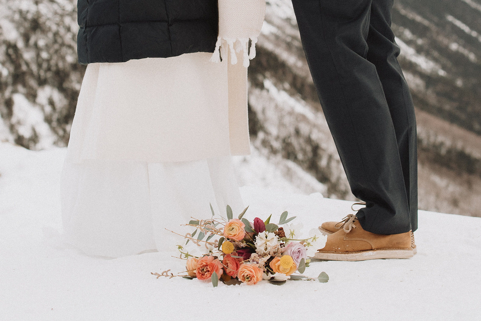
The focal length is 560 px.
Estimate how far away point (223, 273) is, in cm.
149.7
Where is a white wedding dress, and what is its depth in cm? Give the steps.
Pixel: (148, 155)
Endpoints: (98, 254), (199, 52)
Apparent size = √((199 − 98)² + (254 − 52)²) = 226 px
True size ≈ 71.0 cm
Distance from the camera = focal length × true size / apparent size = 560 × 71.0 / 226 = 175.9 cm
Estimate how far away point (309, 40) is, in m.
1.608
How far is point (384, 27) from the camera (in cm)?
173.6
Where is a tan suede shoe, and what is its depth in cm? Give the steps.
Pixel: (365, 244)
Endpoints: (318, 250), (415, 245)
Apparent size = √((415 − 318)² + (250 − 245)²) = 97 px
True size ≈ 28.8 cm
Distance from the camera = focal length × true size / apparent size = 560 × 28.8 / 97 = 166.3 cm
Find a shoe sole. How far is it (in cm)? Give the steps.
Pixel: (366, 255)
Endpoints: (314, 257), (415, 253)
Apparent size = √((415 − 314)² + (257 − 253)²) = 101 px
True size ≈ 30.1 cm
Distance from the camera = focal length × true size / apparent size = 560 × 30.1 / 101 = 166.9 cm
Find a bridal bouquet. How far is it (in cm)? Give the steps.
Pixel: (249, 250)
Endpoints: (178, 247), (321, 247)
Apparent size = 321 − 178 = 143 px
True size ≈ 37.9 cm
Distance from the camera = focal length × true size / apparent size = 560 × 37.9 / 143 = 148.4 cm
